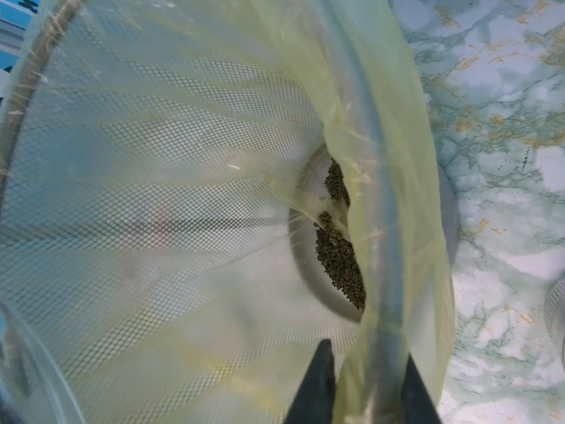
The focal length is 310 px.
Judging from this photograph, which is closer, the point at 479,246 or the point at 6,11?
the point at 479,246

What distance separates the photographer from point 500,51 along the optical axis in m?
0.276

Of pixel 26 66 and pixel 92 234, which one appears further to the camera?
pixel 92 234

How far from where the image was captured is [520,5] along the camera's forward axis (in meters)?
0.264

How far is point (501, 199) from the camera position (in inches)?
10.91

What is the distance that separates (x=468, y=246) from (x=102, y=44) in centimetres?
33.3

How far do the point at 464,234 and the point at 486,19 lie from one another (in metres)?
0.223

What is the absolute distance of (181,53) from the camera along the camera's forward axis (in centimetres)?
19.2

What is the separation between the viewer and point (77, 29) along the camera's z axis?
0.176 meters

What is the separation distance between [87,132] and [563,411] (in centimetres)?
42.8

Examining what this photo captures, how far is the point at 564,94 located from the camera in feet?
0.797

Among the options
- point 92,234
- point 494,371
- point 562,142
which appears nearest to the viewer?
point 92,234

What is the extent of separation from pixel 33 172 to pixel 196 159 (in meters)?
0.086

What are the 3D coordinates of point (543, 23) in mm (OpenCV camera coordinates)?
(264, -180, 252)

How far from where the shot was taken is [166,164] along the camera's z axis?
23.8 centimetres

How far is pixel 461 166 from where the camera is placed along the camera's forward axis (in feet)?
0.984

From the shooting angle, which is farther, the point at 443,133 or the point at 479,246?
the point at 443,133

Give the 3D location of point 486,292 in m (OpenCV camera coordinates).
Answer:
(0.207, 0.077, 0.286)

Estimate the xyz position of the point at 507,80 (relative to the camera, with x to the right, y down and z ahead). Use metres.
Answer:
(0.234, -0.128, 0.273)

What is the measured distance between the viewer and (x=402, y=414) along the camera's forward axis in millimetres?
66

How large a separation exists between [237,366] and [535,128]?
1.078 feet

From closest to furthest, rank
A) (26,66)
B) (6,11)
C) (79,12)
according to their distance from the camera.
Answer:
(79,12) → (26,66) → (6,11)

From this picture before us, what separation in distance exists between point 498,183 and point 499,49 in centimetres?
13.7
